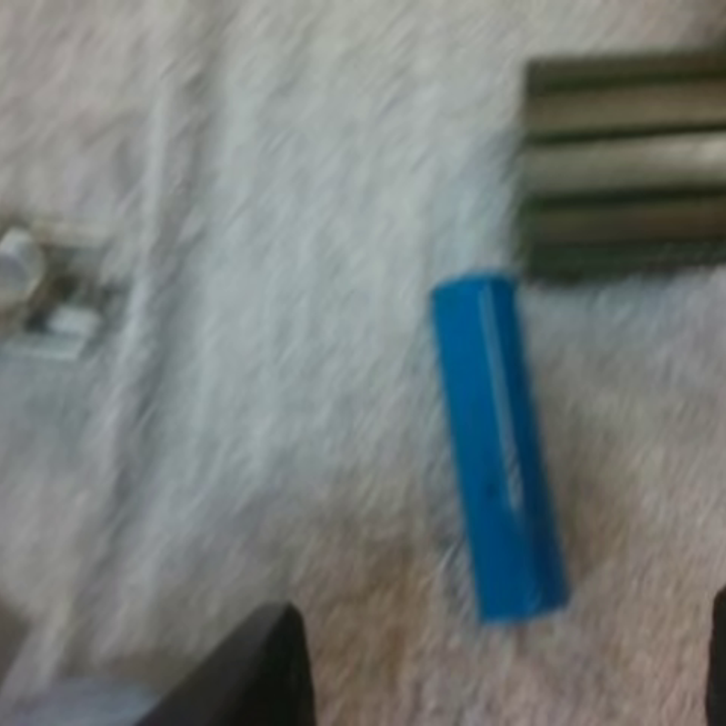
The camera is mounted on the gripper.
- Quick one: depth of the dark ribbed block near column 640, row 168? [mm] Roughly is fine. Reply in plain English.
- 160 mm, roughly.
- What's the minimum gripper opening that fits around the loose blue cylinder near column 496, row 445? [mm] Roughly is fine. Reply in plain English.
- Best guess: 16 mm.
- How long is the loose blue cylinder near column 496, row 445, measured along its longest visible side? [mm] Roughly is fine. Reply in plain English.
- I'd guess 66 mm.
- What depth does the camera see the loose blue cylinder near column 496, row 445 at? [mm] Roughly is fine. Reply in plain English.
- Around 173 mm.
